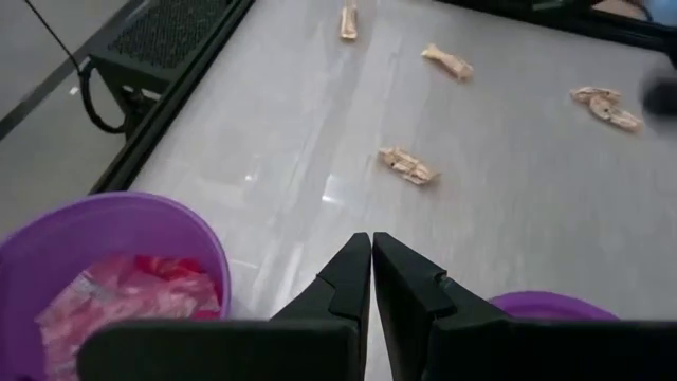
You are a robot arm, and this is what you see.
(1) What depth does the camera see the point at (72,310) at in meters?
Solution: 0.235 m
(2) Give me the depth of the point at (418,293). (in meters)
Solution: 0.067 m
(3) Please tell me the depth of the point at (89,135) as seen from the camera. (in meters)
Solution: 1.366 m
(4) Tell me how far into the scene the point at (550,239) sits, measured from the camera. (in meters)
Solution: 0.379 m
